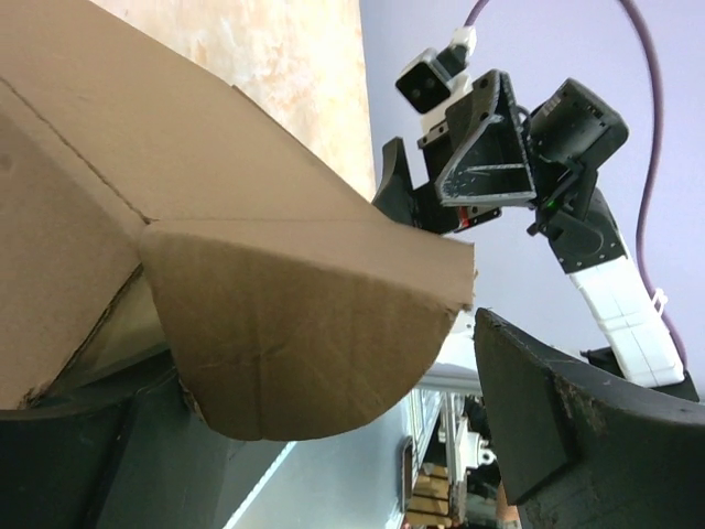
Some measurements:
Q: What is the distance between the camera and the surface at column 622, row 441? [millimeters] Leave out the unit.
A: 61
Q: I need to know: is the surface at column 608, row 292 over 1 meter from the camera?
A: no
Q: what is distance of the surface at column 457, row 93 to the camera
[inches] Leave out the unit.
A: 15
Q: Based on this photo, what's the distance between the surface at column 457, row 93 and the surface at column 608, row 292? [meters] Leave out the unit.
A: 0.25
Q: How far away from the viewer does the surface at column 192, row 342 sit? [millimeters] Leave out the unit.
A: 103
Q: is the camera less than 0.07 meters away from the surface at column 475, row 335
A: no
